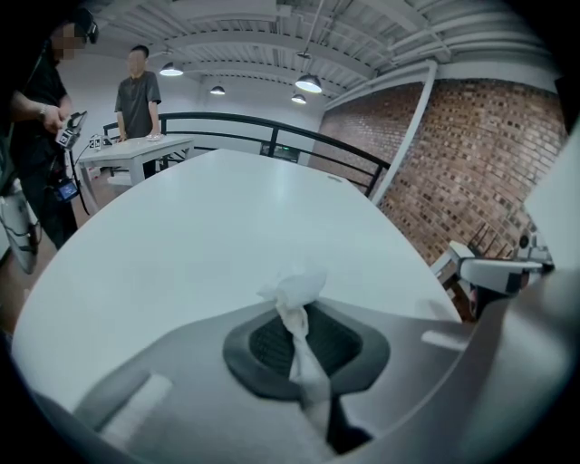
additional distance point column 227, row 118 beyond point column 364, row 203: 685 mm
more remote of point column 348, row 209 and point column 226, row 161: Point column 226, row 161
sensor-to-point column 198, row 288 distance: 95 mm
